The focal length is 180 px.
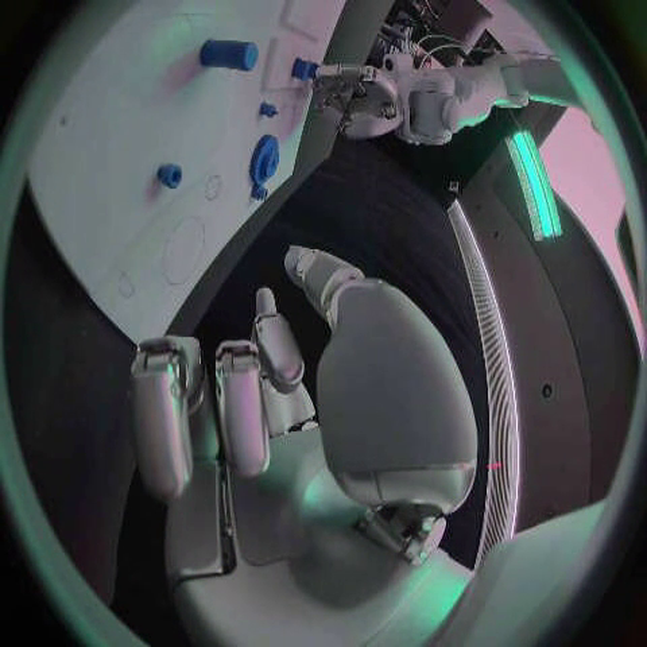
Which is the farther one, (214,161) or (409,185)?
(409,185)

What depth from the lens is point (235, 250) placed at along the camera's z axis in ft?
0.920

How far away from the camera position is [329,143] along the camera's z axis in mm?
524

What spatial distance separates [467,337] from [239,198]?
1.542 meters

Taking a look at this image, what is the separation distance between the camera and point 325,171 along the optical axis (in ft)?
4.031

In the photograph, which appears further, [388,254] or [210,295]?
[388,254]

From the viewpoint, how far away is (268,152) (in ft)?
0.643

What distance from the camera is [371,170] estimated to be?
5.303 feet

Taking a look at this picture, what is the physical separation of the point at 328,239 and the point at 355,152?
145.1cm

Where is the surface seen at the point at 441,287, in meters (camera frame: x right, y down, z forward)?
(0.953, -0.223, 1.210)

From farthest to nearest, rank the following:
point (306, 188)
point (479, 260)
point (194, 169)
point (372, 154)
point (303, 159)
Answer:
point (372, 154), point (479, 260), point (306, 188), point (303, 159), point (194, 169)

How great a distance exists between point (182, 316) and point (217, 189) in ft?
0.438

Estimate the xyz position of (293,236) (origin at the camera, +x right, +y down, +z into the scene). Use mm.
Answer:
(-116, -337, 840)

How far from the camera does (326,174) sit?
1.213 metres

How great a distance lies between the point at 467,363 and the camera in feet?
3.293

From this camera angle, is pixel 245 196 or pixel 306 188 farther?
pixel 306 188

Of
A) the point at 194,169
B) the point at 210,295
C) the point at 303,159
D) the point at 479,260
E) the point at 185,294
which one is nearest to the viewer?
the point at 194,169

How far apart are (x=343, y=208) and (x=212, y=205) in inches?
42.92

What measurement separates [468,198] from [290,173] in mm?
3115

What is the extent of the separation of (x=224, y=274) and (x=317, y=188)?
1.050m

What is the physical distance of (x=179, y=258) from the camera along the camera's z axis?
0.150 m

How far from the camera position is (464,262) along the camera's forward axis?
5.538ft

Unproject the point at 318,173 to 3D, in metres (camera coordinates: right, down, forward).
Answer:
(0.011, -0.887, 1.175)
